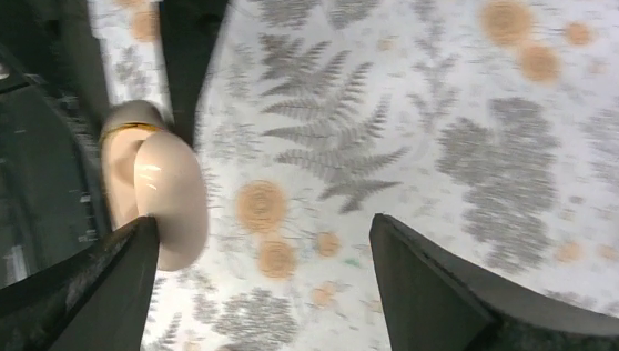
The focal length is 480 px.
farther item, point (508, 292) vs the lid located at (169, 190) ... lid located at (169, 190)
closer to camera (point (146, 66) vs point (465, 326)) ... point (465, 326)
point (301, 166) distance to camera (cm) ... 36.9
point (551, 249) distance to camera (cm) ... 36.4
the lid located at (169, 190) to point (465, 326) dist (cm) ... 9.4
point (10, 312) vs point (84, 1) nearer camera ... point (10, 312)
